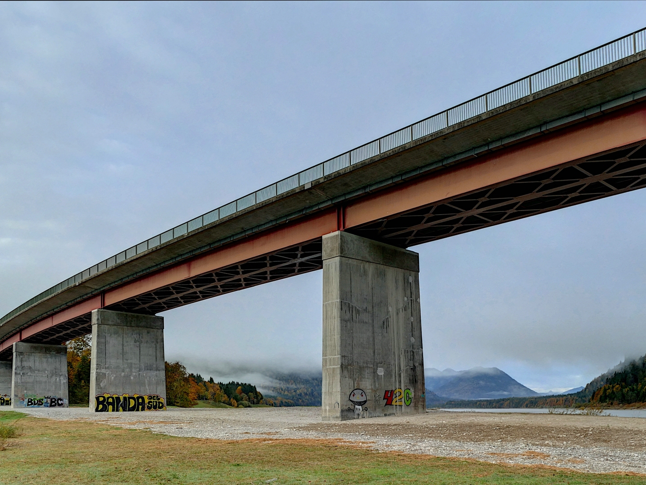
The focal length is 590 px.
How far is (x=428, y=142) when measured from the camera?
28934 millimetres

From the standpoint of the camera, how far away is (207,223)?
44.5 m

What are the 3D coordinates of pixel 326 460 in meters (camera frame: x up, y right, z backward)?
(-5.74, 0.10, -15.59)

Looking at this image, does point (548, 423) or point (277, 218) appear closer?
point (548, 423)

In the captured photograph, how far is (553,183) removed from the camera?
30096mm

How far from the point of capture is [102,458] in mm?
16946

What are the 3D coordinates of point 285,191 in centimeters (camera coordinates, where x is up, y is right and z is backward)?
(315, -234, -3685)

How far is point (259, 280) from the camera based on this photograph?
5465 cm

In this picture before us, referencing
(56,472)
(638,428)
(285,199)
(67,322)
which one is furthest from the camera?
(67,322)

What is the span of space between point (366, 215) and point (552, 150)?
1168cm

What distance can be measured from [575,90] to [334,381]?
19.1 metres

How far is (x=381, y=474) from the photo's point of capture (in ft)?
42.1

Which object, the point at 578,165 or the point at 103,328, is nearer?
the point at 578,165

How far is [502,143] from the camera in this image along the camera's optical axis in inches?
1089

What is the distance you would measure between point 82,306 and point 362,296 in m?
45.2

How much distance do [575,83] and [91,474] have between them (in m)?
21.6

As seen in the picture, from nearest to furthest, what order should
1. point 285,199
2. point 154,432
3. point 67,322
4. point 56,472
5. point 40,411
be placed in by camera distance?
point 56,472
point 154,432
point 285,199
point 40,411
point 67,322

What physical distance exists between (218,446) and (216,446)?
0.12 m

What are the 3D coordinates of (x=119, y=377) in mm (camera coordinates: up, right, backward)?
(-13864, -20850, -60579)

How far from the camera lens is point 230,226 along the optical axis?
42963 mm

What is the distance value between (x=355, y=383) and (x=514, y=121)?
16550mm

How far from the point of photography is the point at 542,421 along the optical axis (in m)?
25.8
